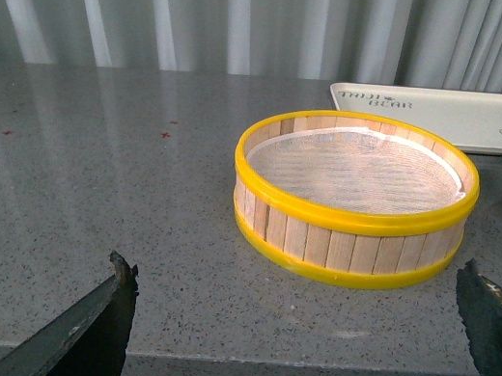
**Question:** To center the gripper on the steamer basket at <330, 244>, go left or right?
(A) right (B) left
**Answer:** A

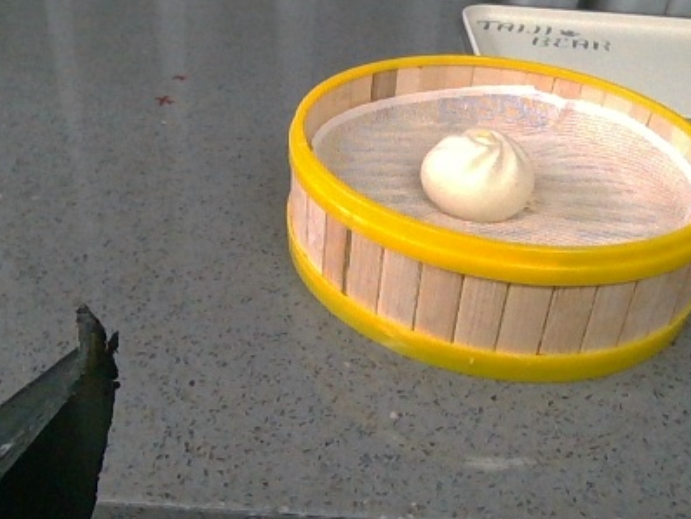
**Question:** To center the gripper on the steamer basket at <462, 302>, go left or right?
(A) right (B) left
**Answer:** A

